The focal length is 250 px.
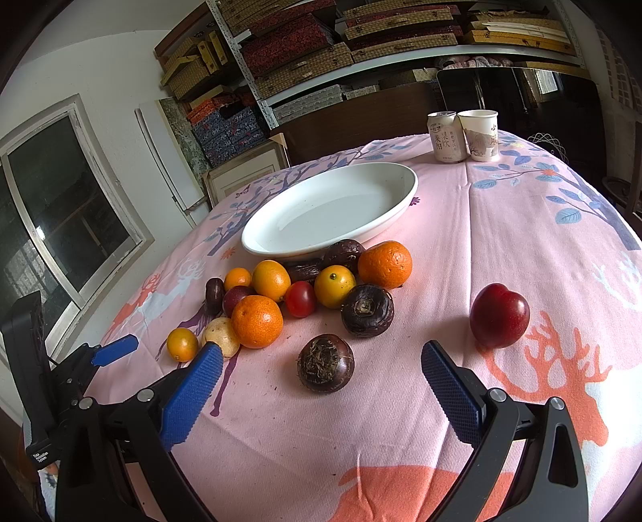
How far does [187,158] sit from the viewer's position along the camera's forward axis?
1.36 metres

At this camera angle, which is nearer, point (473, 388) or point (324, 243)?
point (473, 388)

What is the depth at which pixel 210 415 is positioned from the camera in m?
0.17

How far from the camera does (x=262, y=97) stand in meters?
1.07

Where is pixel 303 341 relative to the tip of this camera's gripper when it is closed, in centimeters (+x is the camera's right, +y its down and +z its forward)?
(-1.7, 2.0, 7.1)

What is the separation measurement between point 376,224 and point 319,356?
5.34 inches

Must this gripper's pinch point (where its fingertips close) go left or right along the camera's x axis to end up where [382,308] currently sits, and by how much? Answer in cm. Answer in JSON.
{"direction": "right", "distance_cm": 4.2}

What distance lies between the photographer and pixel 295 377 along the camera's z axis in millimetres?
175

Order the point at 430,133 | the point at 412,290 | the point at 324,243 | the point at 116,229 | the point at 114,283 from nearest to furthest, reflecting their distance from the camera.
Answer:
the point at 412,290, the point at 324,243, the point at 430,133, the point at 114,283, the point at 116,229

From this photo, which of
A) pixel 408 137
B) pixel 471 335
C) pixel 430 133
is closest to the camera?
pixel 471 335

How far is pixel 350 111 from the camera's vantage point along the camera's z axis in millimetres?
1018

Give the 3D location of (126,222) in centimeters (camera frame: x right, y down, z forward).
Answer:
(-115.5, -30.2, 109.0)

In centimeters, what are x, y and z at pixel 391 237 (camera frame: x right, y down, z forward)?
(7.6, -3.9, 26.4)

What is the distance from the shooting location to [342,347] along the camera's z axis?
0.517ft

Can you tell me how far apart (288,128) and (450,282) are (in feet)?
4.25

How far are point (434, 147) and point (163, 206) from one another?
1.48 metres

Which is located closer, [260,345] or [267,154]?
[260,345]

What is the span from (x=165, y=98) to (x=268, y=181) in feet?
4.41

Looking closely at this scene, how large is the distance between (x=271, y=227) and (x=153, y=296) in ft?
0.88

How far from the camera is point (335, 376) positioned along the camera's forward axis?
0.14m

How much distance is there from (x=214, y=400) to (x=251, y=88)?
1.45 metres

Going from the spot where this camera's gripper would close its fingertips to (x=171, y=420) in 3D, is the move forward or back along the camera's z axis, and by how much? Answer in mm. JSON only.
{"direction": "back", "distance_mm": 69}

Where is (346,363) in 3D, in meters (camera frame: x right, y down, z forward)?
(0.015, 0.057, 0.150)

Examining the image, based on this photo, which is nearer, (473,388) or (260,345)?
(473,388)

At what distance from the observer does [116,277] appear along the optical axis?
991mm

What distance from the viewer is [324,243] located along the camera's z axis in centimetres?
23.0

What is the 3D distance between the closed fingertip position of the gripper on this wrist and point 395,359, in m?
0.06
